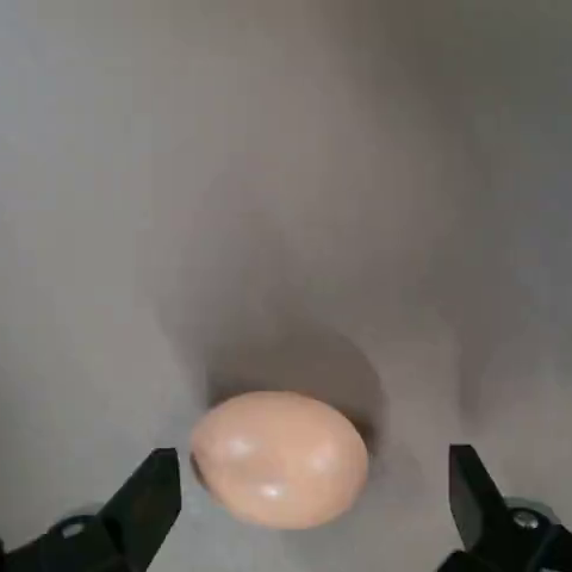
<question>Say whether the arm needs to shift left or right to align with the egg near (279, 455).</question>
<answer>left</answer>
